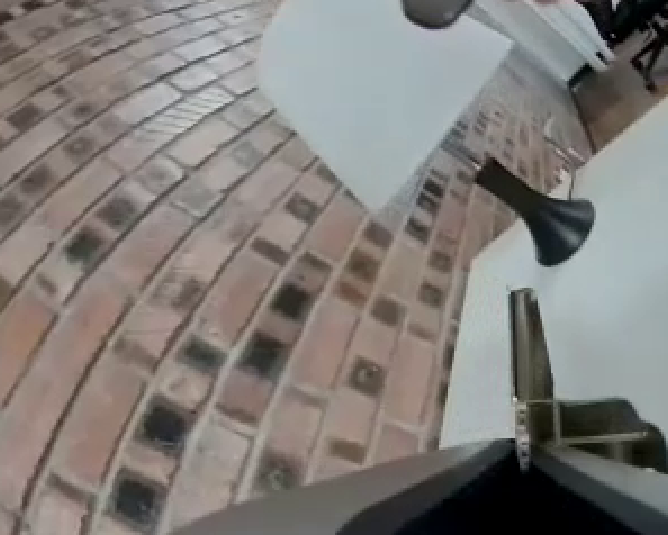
[request] For this photo, is the spot at pixel (441, 138) or the spot at pixel (237, 273) closer to the camera? Answer in a sentence.
[reply] For the spot at pixel (441, 138) versus the spot at pixel (237, 273), closer to the camera is the spot at pixel (441, 138).
[request] Along the camera's depth axis, how much farther is the spot at pixel (289, 250) than the spot at pixel (342, 91)? Answer in a sentence.
[reply] The additional distance from the camera to the spot at pixel (289, 250), beyond the spot at pixel (342, 91), is 23.3 centimeters.
[request] Distance of the spot at pixel (552, 302) from the lens? Answer in a sentence.
[reply] From where the picture was taken, the spot at pixel (552, 302) is about 28.8 centimeters away.
[request] Find the distance between the spot at pixel (552, 302) and the spot at pixel (441, 138). Answer in a sentence.
[reply] The spot at pixel (441, 138) lies at a distance from the spot at pixel (552, 302) of about 20.4 centimeters.
[request] Give the depth of the spot at pixel (293, 153) relative to the camera. Answer in a sentence.
[reply] Measured from the camera, the spot at pixel (293, 153) is 57.6 centimeters away.
[request] Please report the distance between the lens and the spot at pixel (585, 243). Answer in a sentence.
[reply] The camera is separated from the spot at pixel (585, 243) by 27.5 centimeters.
[request] I want to know how far the spot at pixel (289, 250) is from the spot at pixel (585, 243). Answer in a sentence.
[reply] The actual distance between the spot at pixel (289, 250) and the spot at pixel (585, 243) is close to 36.7 centimeters.
